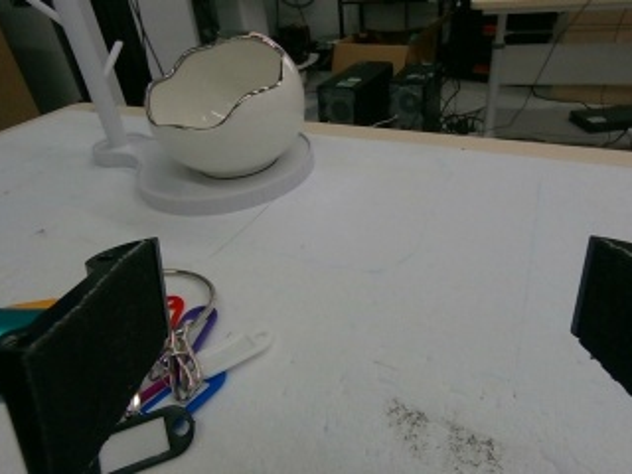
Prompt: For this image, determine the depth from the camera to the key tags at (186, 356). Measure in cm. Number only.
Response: 21.8

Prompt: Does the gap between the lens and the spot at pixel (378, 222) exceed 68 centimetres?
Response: No

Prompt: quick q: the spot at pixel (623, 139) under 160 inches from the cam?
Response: Yes

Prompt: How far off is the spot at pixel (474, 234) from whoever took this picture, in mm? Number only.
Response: 297

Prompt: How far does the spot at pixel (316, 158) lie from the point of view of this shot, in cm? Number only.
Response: 42.2

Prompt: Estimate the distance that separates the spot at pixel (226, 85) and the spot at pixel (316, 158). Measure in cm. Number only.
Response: 11.1

